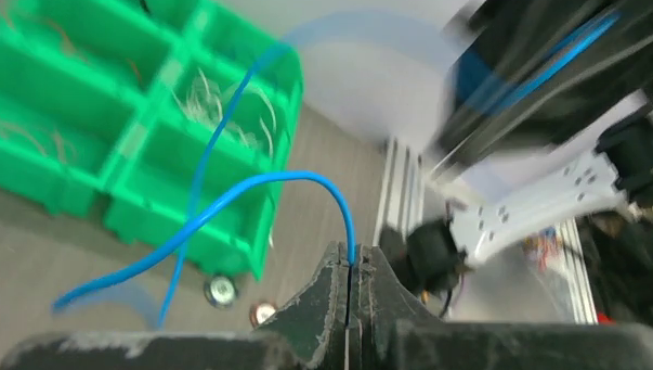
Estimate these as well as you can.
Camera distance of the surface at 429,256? Roughly 582 mm from the viewpoint.
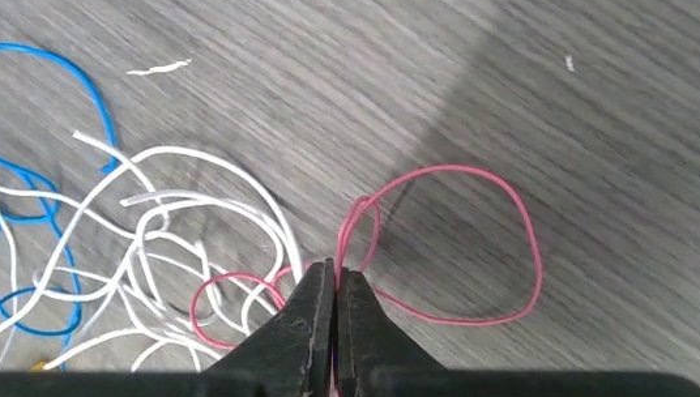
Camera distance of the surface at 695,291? Roughly 121 mm from the viewpoint.
